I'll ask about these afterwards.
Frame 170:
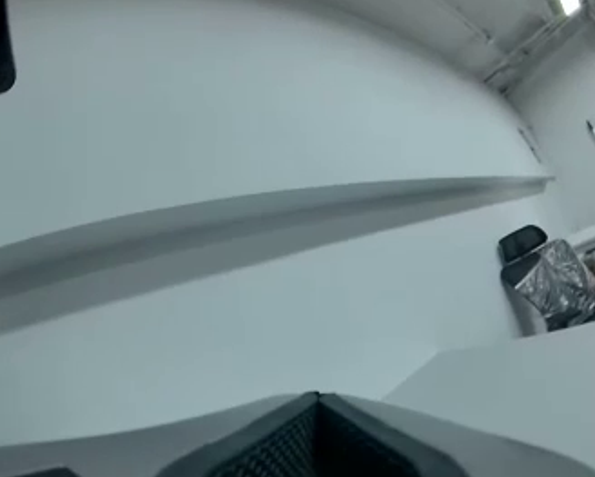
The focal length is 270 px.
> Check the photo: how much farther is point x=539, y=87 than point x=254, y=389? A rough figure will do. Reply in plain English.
Close to 2023 mm.
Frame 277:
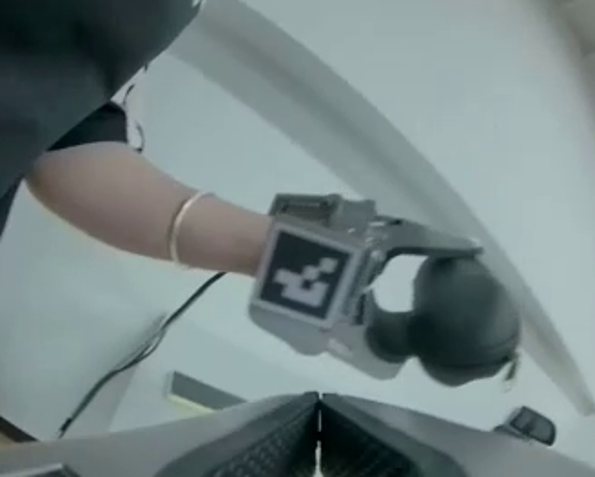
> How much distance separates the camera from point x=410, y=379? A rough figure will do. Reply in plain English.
Its depth is about 931 mm.
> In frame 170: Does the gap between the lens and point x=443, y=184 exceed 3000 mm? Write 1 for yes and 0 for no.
0
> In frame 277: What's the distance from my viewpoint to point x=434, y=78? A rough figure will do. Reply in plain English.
672 mm or so.
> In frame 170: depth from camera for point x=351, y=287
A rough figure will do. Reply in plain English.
Maybe 953 mm.
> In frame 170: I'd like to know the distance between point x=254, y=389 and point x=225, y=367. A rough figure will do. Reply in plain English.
That's roughly 101 mm.
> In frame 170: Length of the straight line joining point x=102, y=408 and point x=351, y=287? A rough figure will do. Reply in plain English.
834 mm or so.
